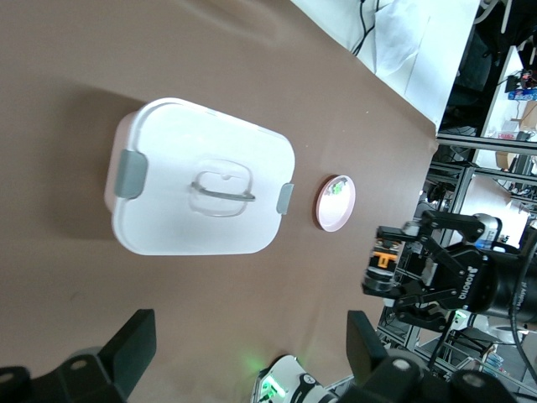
Is 'go left' good advice for getting the gripper to the switch, judging by the camera view?
no
What sign is the box seen at 168,219's horizontal offset from centre if leftward counts as positive, negative or positive?
positive
Which way should the gripper move sideways to back away from the switch, right or left, from the camera's view?
left
